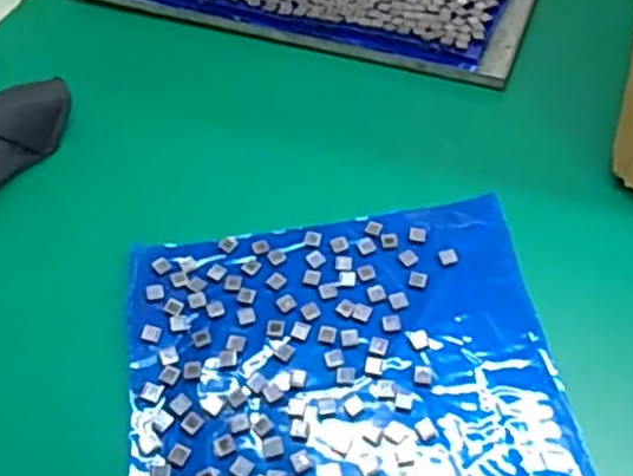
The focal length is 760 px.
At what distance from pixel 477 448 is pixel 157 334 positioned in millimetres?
122

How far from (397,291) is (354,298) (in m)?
0.017

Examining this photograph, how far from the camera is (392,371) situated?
10.91 inches

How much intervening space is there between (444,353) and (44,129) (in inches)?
8.06

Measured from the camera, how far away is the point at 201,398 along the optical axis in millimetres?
273

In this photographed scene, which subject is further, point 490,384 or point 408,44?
point 408,44

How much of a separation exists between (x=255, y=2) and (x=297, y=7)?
0.075 feet

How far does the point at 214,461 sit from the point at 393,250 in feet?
0.352

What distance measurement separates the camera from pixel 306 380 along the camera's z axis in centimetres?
27.5

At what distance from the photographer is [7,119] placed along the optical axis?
33.4 cm

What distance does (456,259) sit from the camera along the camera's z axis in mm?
304

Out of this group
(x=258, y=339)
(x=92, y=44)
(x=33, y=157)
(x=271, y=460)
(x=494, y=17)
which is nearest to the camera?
(x=271, y=460)

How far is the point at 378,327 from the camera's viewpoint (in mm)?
288

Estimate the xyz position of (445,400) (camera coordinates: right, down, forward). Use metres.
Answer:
(0.045, 0.057, 0.270)

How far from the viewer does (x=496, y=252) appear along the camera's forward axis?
0.996 ft

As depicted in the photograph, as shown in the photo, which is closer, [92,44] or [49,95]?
[49,95]

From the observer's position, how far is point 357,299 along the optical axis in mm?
295

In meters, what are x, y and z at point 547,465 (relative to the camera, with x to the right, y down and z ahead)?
(0.075, 0.074, 0.252)

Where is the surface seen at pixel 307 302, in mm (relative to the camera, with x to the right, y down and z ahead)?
(-3, 25, 295)

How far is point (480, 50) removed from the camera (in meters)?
0.373

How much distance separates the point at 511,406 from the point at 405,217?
0.090 m

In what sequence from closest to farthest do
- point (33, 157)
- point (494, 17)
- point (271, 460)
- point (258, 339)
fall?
point (271, 460)
point (258, 339)
point (33, 157)
point (494, 17)

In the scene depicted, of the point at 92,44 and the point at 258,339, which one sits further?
the point at 92,44
